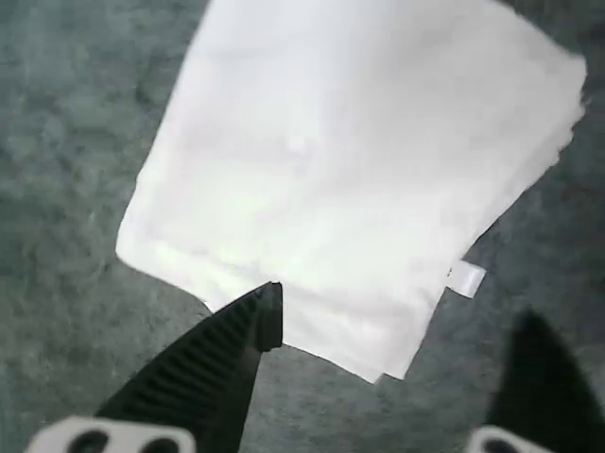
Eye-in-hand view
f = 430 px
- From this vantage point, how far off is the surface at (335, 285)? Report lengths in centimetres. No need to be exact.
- Maybe 22 cm.
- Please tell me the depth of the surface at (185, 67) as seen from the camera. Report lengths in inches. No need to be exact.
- The depth is 7 in.
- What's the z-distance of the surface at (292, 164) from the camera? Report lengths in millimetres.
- 196 mm, roughly.
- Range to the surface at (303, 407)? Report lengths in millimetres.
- It's roughly 243 mm from the lens.
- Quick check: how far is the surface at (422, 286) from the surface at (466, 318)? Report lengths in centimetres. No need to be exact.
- Roughly 3 cm.
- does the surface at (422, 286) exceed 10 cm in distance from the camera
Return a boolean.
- True
